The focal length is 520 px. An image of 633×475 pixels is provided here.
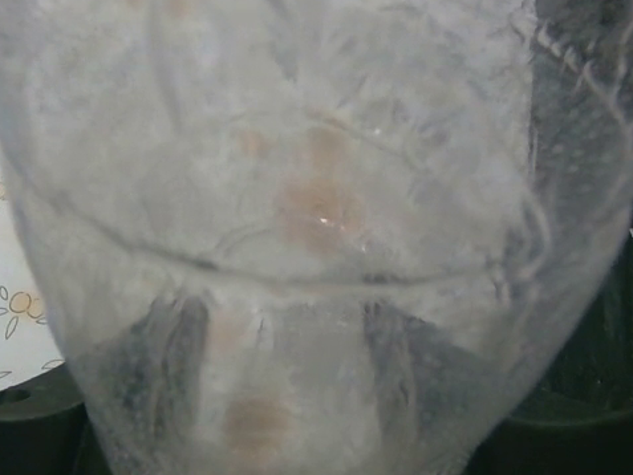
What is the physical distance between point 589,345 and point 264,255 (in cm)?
17.1

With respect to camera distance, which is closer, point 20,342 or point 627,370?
point 20,342

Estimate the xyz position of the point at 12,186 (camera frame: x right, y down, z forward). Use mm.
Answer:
(-154, -26, 254)

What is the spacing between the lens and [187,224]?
0.848 ft

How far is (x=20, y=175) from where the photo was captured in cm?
25.9

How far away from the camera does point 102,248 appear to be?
250 mm

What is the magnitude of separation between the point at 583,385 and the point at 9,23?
14.33 inches

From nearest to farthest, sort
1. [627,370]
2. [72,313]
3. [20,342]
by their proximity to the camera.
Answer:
[20,342], [72,313], [627,370]

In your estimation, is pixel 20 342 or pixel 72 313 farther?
pixel 72 313

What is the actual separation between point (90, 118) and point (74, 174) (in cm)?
3.5

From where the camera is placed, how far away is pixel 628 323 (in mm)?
277

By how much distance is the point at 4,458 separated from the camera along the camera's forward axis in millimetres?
30

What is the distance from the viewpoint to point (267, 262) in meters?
0.258

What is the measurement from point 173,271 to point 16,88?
0.137m

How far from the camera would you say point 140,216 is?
0.845ft

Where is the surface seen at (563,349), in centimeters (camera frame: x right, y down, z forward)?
(12.5, 5.7, 26.8)

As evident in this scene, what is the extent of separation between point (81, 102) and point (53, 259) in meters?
0.089

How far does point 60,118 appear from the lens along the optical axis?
0.891 ft

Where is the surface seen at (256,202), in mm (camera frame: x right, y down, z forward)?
(-31, -18, 266)

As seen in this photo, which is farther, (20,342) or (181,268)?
(181,268)

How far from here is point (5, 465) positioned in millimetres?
29

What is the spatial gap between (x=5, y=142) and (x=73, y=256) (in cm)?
7.5

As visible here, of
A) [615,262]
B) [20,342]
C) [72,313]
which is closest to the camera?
[20,342]
